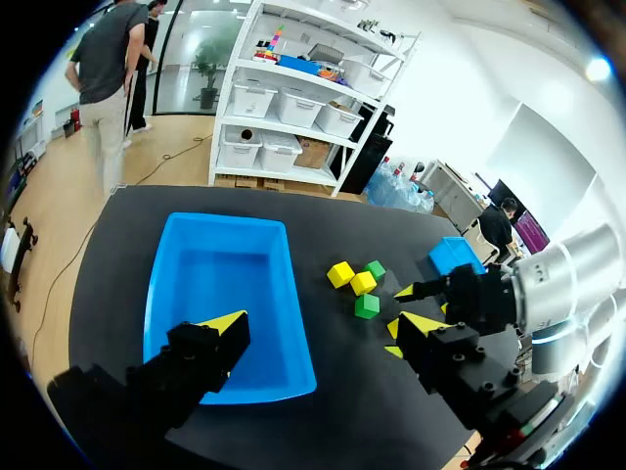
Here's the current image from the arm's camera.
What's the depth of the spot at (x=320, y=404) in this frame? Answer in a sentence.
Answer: I'd say 20 centimetres.
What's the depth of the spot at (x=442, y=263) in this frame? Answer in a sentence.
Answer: I'd say 50 centimetres.
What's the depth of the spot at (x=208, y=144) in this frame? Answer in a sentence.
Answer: I'd say 171 centimetres.
